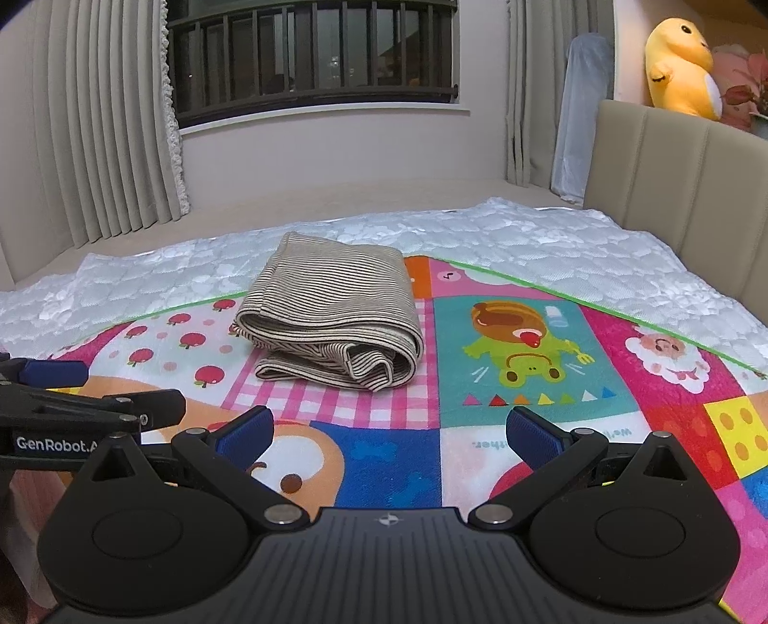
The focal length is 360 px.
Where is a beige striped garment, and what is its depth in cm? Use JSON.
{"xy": [330, 316], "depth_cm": 31.3}
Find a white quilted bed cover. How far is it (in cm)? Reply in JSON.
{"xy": [577, 241], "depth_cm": 62.1}
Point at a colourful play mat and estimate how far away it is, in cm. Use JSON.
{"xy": [522, 345], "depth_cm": 35.7}
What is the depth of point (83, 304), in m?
0.47
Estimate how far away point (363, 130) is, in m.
1.40
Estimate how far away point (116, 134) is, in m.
1.00
